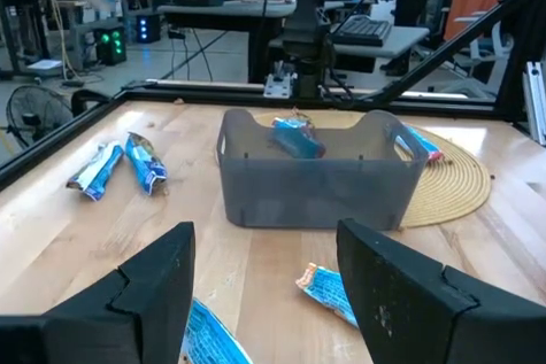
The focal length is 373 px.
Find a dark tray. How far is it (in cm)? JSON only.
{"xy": [320, 181], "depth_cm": 34.7}
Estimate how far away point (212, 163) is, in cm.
51.4
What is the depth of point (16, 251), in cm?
35.0
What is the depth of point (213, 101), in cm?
75.7
